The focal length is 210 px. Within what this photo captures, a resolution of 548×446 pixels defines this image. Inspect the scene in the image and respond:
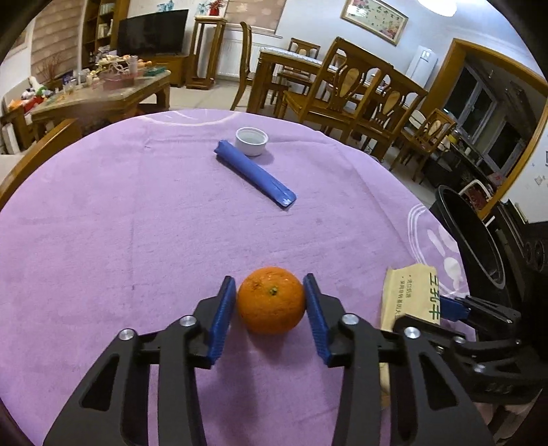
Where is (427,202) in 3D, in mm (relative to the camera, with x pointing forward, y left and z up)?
(2035, -1912, 343)

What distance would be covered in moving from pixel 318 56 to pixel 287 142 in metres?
3.178

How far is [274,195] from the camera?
17.2 centimetres

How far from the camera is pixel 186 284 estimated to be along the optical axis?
0.111m

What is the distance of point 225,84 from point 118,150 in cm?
335.6

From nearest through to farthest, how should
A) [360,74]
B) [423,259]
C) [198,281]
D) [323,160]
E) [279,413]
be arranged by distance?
[279,413] → [198,281] → [423,259] → [323,160] → [360,74]

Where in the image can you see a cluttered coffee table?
(100,91)

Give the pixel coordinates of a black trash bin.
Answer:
(476, 240)

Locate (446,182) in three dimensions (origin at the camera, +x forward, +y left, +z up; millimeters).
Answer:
(2297, -2638, 721)

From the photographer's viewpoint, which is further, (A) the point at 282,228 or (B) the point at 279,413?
(A) the point at 282,228

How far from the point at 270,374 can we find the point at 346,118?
155.3cm

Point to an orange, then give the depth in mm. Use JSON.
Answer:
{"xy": [271, 300], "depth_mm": 96}

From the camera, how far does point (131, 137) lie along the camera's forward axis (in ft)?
0.590

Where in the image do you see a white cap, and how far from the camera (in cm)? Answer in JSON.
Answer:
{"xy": [252, 141], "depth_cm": 21.8}

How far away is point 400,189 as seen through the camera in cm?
25.1

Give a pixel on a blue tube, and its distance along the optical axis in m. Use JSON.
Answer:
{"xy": [255, 178], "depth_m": 0.177}

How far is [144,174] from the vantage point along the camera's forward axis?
15.3 centimetres

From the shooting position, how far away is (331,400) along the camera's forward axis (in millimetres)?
85

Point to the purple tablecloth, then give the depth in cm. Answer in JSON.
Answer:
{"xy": [120, 223], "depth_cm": 12.1}

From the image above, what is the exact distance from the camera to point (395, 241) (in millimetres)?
182

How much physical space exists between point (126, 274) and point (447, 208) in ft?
1.502

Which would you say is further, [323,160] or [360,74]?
[360,74]

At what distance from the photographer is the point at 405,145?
1.979 metres
